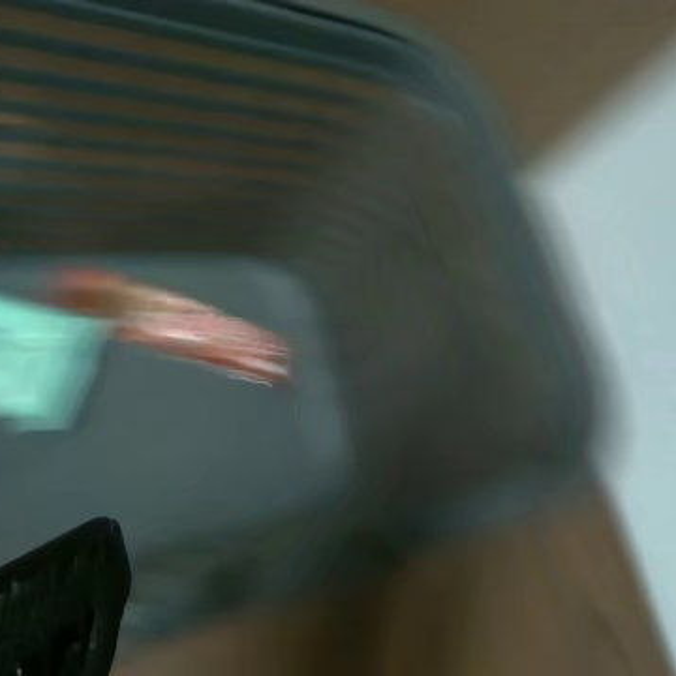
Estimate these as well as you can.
Prompt: If I crop the image to keep only what lies left of the gripper, will the long red snack pack still be in the crop?
Response: yes

Prompt: From the camera's view, is it false that the long red snack pack is to the right of the gripper?
Response: yes

